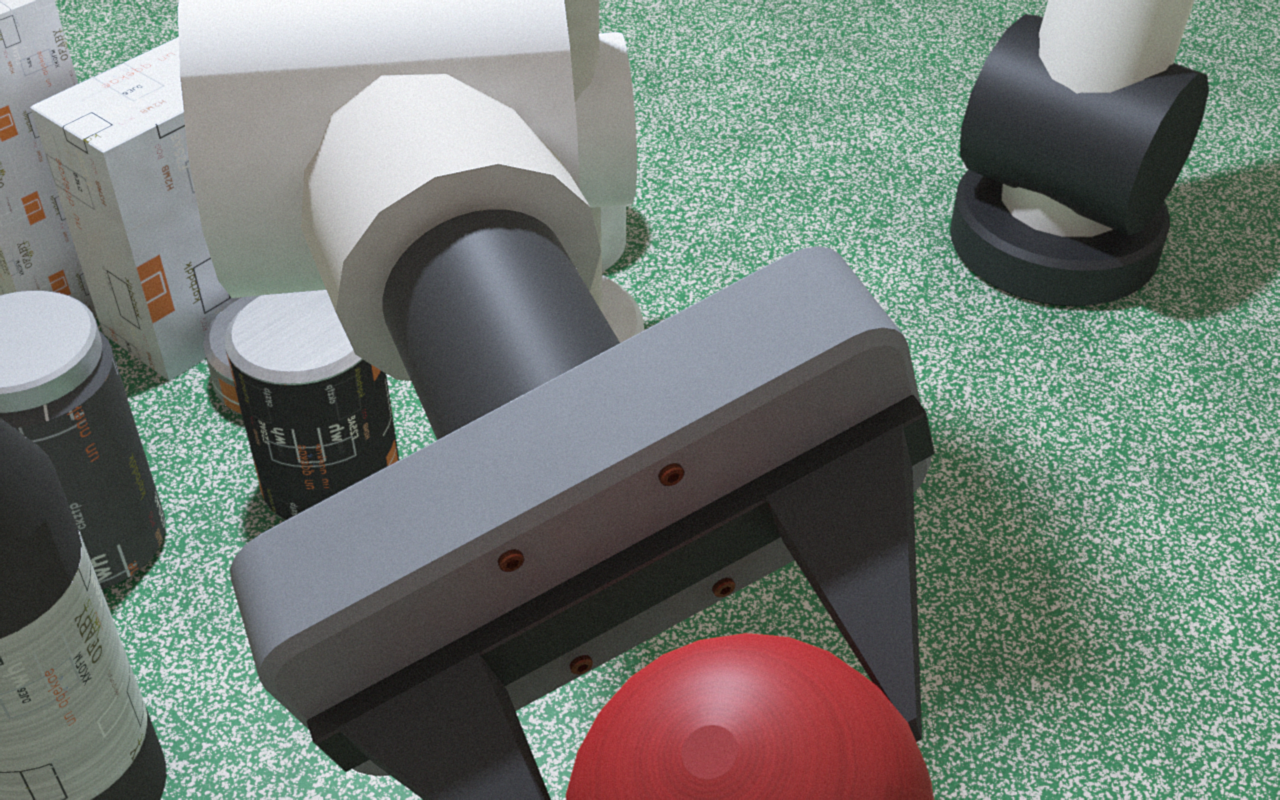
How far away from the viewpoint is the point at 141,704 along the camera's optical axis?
0.63 meters

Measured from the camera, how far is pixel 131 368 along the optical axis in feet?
2.81

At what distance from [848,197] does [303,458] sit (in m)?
0.43

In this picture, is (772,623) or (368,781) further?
(772,623)

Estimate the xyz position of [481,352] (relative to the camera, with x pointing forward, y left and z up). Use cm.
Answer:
(30.8, 3.3, 1.0)

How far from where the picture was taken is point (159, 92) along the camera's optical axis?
78.1cm

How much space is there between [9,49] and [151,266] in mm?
131

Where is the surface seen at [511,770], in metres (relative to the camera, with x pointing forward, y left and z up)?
(0.267, 0.023, -0.067)

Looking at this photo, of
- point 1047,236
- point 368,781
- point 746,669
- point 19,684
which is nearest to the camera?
point 746,669

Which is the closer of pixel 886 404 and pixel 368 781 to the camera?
pixel 886 404

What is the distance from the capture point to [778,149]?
1.03 meters

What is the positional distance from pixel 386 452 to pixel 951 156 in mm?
476

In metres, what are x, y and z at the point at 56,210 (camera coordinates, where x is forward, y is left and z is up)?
(0.834, 0.330, 0.107)

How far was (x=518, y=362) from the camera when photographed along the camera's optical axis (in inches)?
11.92

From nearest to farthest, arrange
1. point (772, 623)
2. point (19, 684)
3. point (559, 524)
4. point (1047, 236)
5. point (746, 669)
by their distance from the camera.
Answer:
point (746, 669) < point (559, 524) < point (19, 684) < point (772, 623) < point (1047, 236)

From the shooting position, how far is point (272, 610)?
27.5cm

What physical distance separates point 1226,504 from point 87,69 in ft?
2.77

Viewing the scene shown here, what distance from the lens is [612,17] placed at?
1.16m

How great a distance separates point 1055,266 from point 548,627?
663mm

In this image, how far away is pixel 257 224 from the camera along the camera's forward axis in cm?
36.3

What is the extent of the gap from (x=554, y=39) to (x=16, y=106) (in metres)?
0.53

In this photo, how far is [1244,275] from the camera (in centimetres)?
92.6

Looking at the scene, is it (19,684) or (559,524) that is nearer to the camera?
(559,524)
